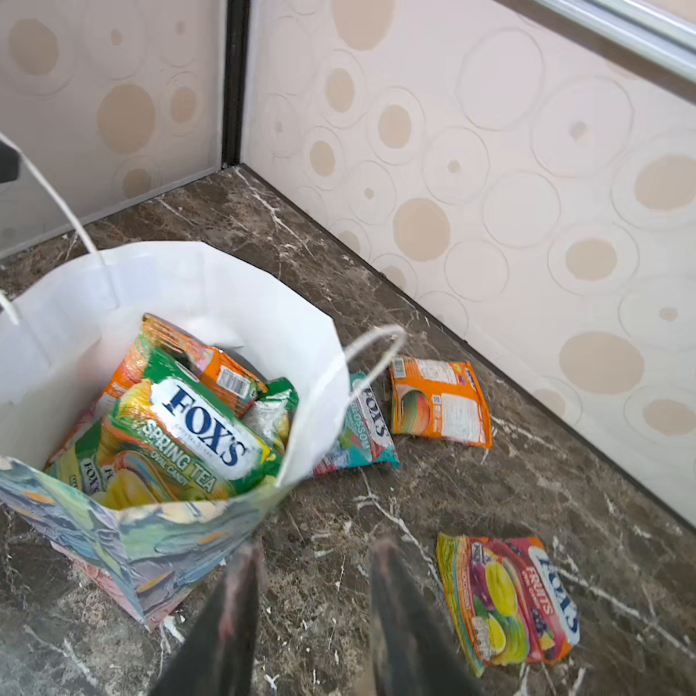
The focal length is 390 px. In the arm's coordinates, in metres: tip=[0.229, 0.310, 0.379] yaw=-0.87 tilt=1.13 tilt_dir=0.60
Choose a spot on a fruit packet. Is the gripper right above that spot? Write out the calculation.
Fruit packet: pixel (514, 610)
Spot straight below the gripper: (233, 640)
Offset right in the image ~ 0.285 m
Offset up in the image ~ 0.021 m
Image right, in the arm's axes = (cos(yaw), sin(yaw)) = (cos(-0.87), sin(-0.87)) = (0.645, -0.764)
Image up, in the arm's axes = (-sin(yaw), cos(yaw)) = (0.764, 0.645)
Move = offset right * image right + offset up * image up = 0.285 * (0.645, -0.764) + 0.021 * (0.764, 0.645) = (0.200, -0.204) m
Goal = tip + move = (0.229, 0.310) + (0.200, -0.204) = (0.429, 0.106) m
Distance to move = sqrt(0.200**2 + (-0.204)**2) = 0.286 m
Lined up (within 0.02 m)? 0.286 >= 0.02, so no
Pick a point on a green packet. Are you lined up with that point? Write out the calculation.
Green packet: pixel (170, 448)
Spot straight below the gripper: (233, 640)
Offset right in the image ~ -0.069 m
Offset up in the image ~ 0.108 m
Image right, in the arm's axes = (cos(yaw), sin(yaw)) = (cos(-0.87), sin(-0.87)) = (0.645, -0.764)
Image up, in the arm's axes = (-sin(yaw), cos(yaw)) = (0.764, 0.645)
Move = offset right * image right + offset up * image up = -0.069 * (0.645, -0.764) + 0.108 * (0.764, 0.645) = (0.038, 0.122) m
Goal = tip + move = (0.229, 0.310) + (0.038, 0.122) = (0.267, 0.432) m
Distance to move = sqrt(0.038**2 + 0.122**2) = 0.128 m
Lined up (within 0.02 m)? 0.128 >= 0.02, so no
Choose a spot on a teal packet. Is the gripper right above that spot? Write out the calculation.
Teal packet: pixel (363, 445)
Spot straight below the gripper: (233, 640)
Offset right in the image ~ 0.139 m
Offset up in the image ~ 0.186 m
Image right, in the arm's axes = (cos(yaw), sin(yaw)) = (cos(-0.87), sin(-0.87)) = (0.645, -0.764)
Image up, in the arm's axes = (-sin(yaw), cos(yaw)) = (0.764, 0.645)
Move = offset right * image right + offset up * image up = 0.139 * (0.645, -0.764) + 0.186 * (0.764, 0.645) = (0.232, 0.014) m
Goal = tip + move = (0.229, 0.310) + (0.232, 0.014) = (0.461, 0.324) m
Distance to move = sqrt(0.232**2 + 0.014**2) = 0.232 m
Lined up (within 0.02 m)? 0.232 >= 0.02, so no
